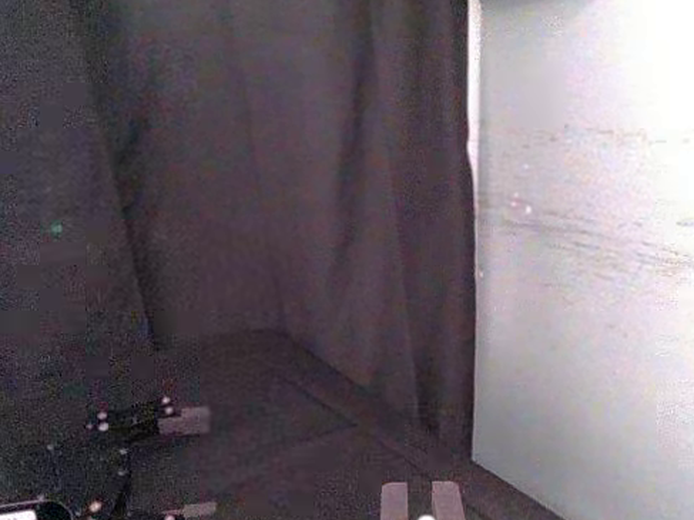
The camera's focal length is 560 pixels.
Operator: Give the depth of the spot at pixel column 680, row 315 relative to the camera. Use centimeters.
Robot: 60.9 cm from the camera.
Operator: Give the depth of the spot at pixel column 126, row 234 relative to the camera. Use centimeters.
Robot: 73.1 cm from the camera.
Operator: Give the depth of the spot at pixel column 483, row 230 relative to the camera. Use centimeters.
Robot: 83.4 cm from the camera.
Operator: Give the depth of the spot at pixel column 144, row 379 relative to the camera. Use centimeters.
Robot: 71.6 cm from the camera.
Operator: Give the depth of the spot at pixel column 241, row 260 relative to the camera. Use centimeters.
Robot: 81.0 cm from the camera.
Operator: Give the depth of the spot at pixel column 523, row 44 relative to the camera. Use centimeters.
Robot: 71.5 cm from the camera.
